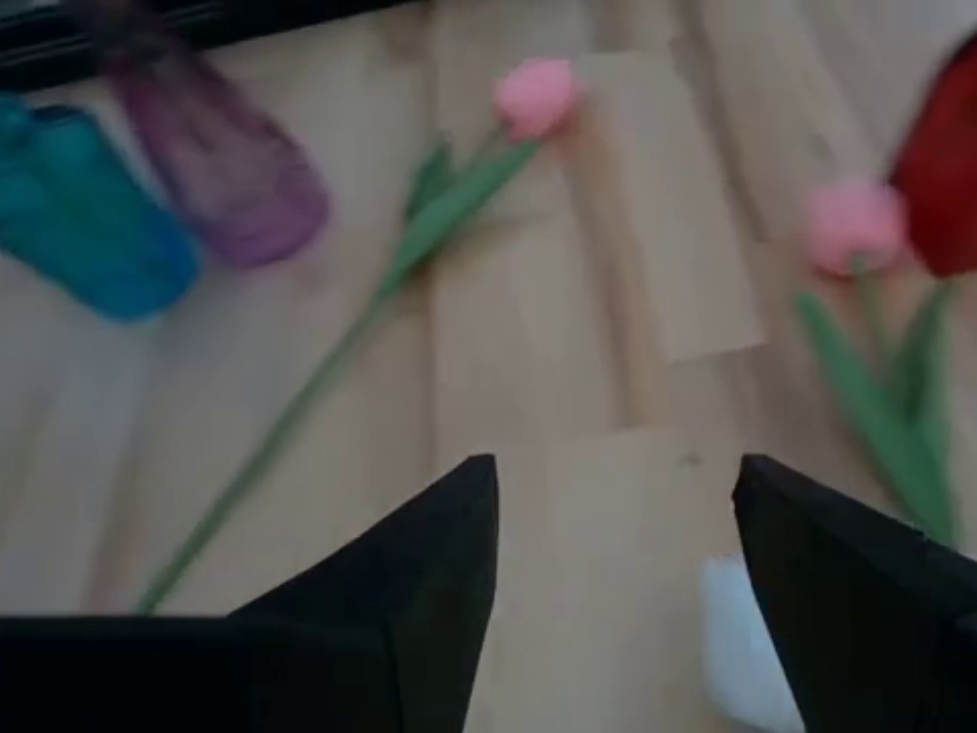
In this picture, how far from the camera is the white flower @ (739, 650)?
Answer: around 200 mm
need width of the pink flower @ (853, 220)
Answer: around 36 mm
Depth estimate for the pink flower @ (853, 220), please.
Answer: around 246 mm
